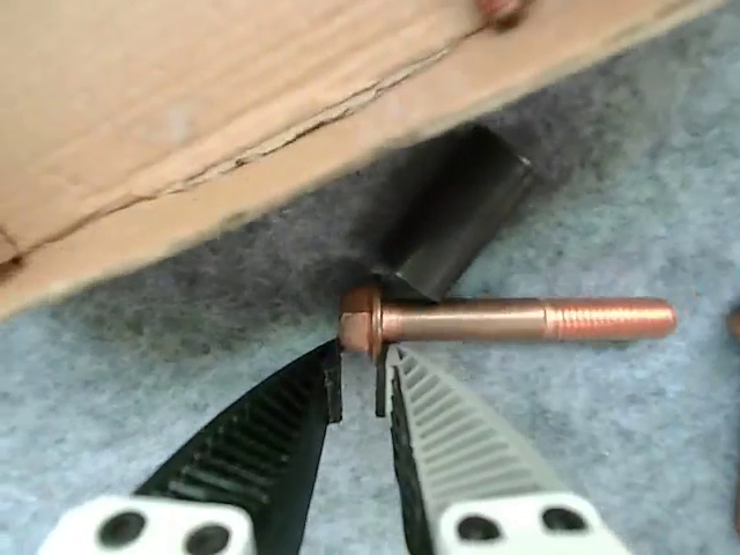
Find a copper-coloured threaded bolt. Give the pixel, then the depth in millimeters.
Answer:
(520,322), 115 millimeters

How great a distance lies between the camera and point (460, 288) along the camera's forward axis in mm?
122

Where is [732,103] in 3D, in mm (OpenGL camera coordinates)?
(75, 36, -107)

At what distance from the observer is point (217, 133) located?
110mm

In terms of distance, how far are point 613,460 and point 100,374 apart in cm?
13.2

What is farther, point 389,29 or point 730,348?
point 730,348

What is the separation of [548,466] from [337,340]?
5.5 cm

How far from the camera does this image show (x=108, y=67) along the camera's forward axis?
10.5 cm

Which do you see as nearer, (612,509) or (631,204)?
(631,204)

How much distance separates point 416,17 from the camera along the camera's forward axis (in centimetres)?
10.1

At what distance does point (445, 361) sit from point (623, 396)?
4.5 cm

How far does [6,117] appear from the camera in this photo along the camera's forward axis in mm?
108

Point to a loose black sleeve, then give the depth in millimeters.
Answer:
(458, 214), 103 millimeters

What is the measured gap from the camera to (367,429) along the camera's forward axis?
0.134m

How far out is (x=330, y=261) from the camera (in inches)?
4.75

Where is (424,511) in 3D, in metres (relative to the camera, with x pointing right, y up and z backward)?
(0.008, -0.035, -0.078)

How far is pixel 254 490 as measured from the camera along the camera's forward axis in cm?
8.3

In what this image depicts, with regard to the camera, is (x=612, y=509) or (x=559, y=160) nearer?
(x=559, y=160)

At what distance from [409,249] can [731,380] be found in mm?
88
